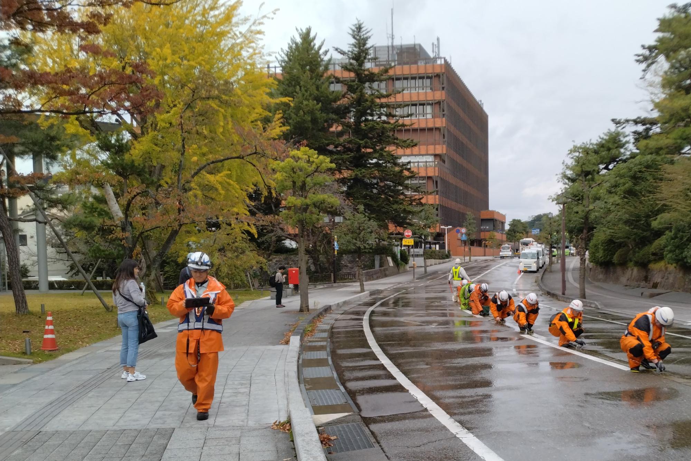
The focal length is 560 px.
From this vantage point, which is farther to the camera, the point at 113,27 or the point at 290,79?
the point at 290,79

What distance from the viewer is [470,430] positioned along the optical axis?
5574mm

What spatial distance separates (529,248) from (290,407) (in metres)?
50.7

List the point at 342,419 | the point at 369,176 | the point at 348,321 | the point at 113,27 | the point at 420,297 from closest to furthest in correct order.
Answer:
the point at 342,419, the point at 348,321, the point at 113,27, the point at 420,297, the point at 369,176

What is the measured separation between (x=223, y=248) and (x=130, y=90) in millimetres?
12647

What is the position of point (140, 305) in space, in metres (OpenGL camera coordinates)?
(-3.02, -1.11, -8.19)

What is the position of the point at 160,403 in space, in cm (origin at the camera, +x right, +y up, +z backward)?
(-218, -205, -657)

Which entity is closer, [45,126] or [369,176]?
[45,126]

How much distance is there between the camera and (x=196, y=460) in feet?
15.0

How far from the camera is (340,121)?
143ft

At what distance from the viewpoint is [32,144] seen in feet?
57.9

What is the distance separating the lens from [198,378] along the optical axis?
5.83m

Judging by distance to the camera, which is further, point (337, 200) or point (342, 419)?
point (337, 200)

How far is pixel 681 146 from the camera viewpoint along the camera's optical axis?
75.9ft

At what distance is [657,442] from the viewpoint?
5020mm

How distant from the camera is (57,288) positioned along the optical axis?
1496 inches

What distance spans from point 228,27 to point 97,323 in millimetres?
12652

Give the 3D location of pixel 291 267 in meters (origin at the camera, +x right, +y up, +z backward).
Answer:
(-4.19, -2.85, -43.09)

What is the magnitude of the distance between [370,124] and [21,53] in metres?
28.5

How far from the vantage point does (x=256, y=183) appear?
2553 centimetres

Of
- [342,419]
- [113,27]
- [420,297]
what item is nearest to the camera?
[342,419]

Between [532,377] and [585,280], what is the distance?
36360 millimetres

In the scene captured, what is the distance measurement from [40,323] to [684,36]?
85.1 ft
